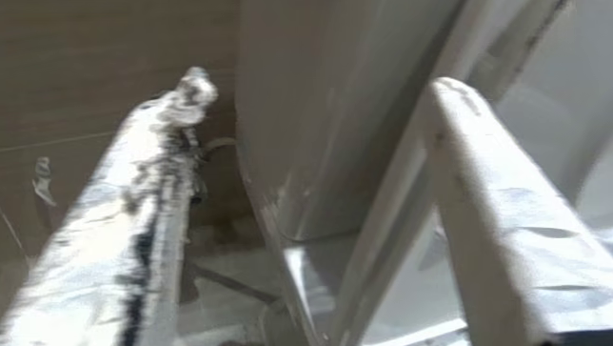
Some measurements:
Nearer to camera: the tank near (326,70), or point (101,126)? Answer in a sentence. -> In the depth comparison of the tank near (326,70) and point (101,126), the closer one is the tank near (326,70).
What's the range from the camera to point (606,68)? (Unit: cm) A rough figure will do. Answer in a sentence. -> The z-distance from the camera to point (606,68) is 26 cm.
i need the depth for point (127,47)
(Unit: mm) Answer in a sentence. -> Looking through the camera, point (127,47) is about 604 mm away.
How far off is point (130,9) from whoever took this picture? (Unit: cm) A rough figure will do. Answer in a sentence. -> Looking through the camera, point (130,9) is about 57 cm away.
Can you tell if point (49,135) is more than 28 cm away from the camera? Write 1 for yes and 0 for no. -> 1
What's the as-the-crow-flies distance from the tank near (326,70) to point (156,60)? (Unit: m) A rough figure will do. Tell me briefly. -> Straight-line distance, the tank near (326,70) to point (156,60): 0.34 m.
